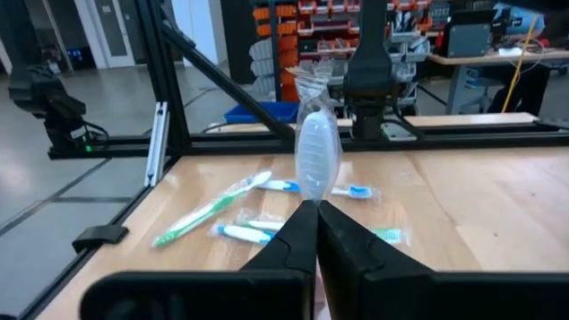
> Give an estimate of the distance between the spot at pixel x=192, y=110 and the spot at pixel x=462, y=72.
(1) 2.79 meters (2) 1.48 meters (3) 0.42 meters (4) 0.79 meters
(1) 2.79 meters
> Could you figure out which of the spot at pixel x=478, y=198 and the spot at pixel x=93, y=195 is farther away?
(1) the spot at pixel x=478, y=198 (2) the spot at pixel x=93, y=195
(2) the spot at pixel x=93, y=195
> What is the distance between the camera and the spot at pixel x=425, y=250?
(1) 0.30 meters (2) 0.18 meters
(1) 0.30 meters
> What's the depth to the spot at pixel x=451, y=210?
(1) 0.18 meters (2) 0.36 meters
(2) 0.36 meters
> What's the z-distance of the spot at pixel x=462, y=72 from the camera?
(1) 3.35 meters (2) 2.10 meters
(2) 2.10 meters
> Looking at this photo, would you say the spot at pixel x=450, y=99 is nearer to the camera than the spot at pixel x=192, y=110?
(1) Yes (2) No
(1) Yes
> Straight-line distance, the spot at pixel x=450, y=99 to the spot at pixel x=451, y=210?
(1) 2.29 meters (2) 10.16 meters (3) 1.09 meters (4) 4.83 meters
(1) 2.29 meters
